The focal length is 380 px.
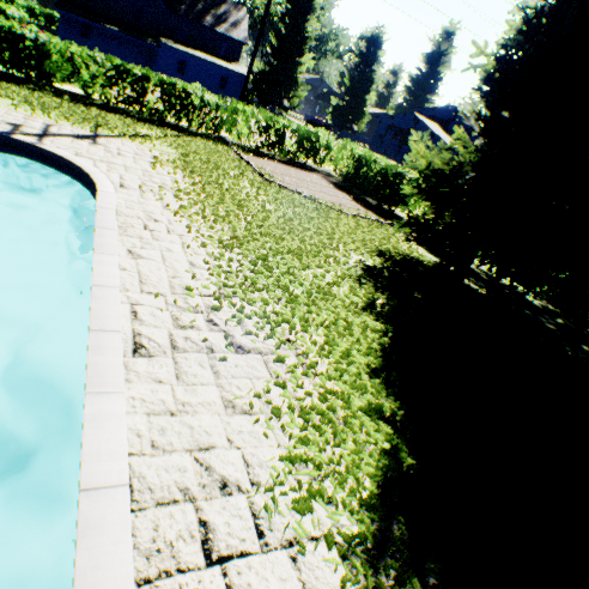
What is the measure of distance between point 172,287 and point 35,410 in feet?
10.3

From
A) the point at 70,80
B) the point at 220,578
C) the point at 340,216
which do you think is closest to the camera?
the point at 220,578

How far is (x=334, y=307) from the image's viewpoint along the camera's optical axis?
247 inches

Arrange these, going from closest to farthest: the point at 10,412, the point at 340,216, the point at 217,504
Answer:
the point at 217,504
the point at 10,412
the point at 340,216

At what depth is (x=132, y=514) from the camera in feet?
8.41

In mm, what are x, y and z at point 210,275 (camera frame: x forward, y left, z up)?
(5669, 1269, 294)

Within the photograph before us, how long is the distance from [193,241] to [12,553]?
4.59 metres

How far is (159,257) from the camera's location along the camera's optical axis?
5.57 meters

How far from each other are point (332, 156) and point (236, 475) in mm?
18365

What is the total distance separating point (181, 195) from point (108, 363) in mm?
5708

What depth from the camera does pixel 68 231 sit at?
8358mm

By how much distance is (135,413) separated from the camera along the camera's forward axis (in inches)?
126

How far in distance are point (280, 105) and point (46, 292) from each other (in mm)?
39988

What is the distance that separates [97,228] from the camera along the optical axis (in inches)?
219

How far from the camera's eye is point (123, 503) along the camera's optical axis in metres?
2.56

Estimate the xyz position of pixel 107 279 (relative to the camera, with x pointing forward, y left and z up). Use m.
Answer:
(4.55, 2.29, 0.19)

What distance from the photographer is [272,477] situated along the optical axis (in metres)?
3.18

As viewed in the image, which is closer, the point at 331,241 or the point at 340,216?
the point at 331,241

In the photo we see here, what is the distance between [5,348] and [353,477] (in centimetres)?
653

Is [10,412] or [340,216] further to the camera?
[340,216]

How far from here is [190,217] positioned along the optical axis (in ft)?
24.3

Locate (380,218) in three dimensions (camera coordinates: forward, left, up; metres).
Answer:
(13.67, -3.03, 2.75)

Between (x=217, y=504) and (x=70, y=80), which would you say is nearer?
(x=217, y=504)
